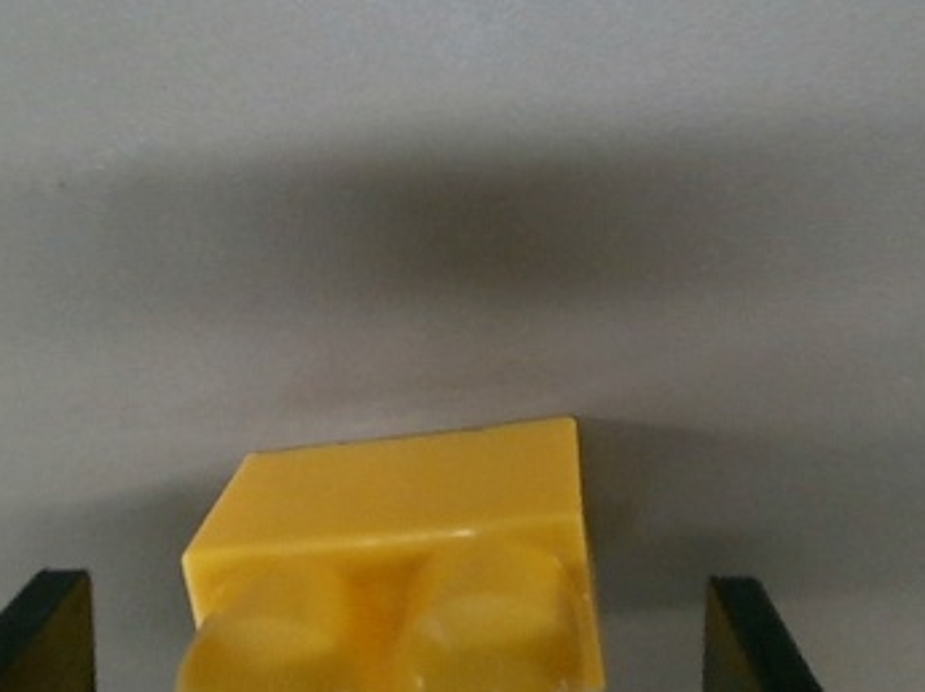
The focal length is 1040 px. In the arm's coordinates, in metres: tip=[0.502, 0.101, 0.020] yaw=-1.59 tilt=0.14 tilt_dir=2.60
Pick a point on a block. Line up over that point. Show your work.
Block: pixel (398, 610)
Where the gripper would land: (404, 597)
Error right in the picture ≈ 0.000 m
Error up in the picture ≈ 0.000 m
Picture right, in the arm's axes = (cos(yaw), sin(yaw)) = (cos(-1.59), sin(-1.59)) = (-0.019, -1.000)
Picture up, in the arm's axes = (-sin(yaw), cos(yaw)) = (1.000, -0.019)
Move = error right * picture right + error up * picture up = 0.000 * (-0.019, -1.000) + 0.000 * (1.000, -0.019) = (0.000, 0.000) m
Goal = tip + move = (0.502, 0.101) + (0.000, 0.000) = (0.502, 0.101) m
Distance to move = sqrt(0.000^2 + 0.000^2) = 0.000 m
Lined up to begin with (within 0.02 m)? 0.000 < 0.02, so yes
